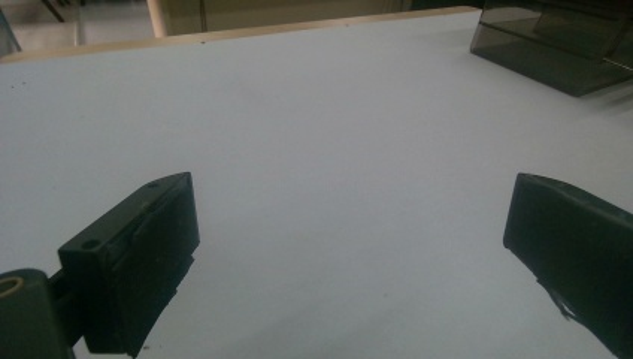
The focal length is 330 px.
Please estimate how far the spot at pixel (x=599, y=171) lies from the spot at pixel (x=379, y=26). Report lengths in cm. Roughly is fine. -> 42
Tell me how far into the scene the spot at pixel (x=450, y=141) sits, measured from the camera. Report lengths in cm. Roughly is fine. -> 25
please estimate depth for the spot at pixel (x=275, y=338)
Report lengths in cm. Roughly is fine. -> 13
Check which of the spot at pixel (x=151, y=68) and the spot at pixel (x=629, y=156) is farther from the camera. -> spot at pixel (x=151, y=68)
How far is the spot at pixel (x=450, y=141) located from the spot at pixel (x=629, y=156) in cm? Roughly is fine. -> 14
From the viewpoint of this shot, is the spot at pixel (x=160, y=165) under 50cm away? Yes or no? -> Yes
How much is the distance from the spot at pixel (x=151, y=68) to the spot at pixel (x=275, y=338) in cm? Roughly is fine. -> 32
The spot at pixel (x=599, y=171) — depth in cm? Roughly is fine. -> 23
